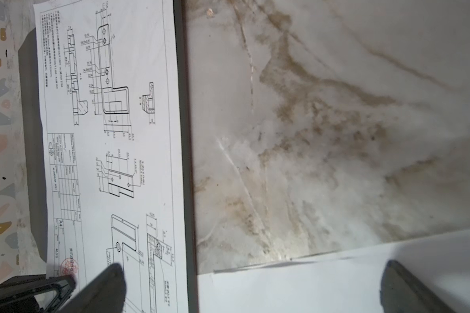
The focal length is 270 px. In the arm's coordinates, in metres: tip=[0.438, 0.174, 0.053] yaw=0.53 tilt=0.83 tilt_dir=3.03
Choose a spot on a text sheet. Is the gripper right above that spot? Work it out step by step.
Text sheet: pixel (332, 308)
Going straight down, the gripper lands at: (299, 243)
Error right in the picture ≈ 0.015 m
Error up in the picture ≈ -0.022 m
Picture right, in the arm's axes = (cos(yaw), sin(yaw)) = (cos(0.53), sin(0.53)) = (0.863, 0.506)
Picture up, in the arm's axes = (-sin(yaw), cos(yaw)) = (-0.506, 0.863)
Move = error right × picture right + error up × picture up = 0.015 × (0.863, 0.506) + (-0.022) × (-0.506, 0.863) = (0.024, -0.011) m
Goal = tip + move = (0.438, 0.174) + (0.024, -0.011) = (0.462, 0.163) m
Distance to move = √(0.024² + (-0.011)²) = 0.026 m
Lined up (within 0.02 m)? 0.026 ≥ 0.02, so no
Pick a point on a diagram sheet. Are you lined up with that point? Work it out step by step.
Diagram sheet: pixel (110, 143)
Going straight down, the gripper lands at: (299, 243)
Error right in the picture ≈ -0.188 m
Error up in the picture ≈ 0.033 m
Picture right, in the arm's axes = (cos(yaw), sin(yaw)) = (cos(0.53), sin(0.53)) = (0.863, 0.506)
Picture up, in the arm's axes = (-sin(yaw), cos(yaw)) = (-0.506, 0.863)
Move = error right × picture right + error up × picture up = -0.188 × (0.863, 0.506) + 0.033 × (-0.506, 0.863) = (-0.179, -0.067) m
Goal = tip + move = (0.438, 0.174) + (-0.179, -0.067) = (0.259, 0.107) m
Distance to move = √((-0.179)² + (-0.067)²) = 0.191 m
Lined up (within 0.02 m)? 0.191 ≥ 0.02, so no
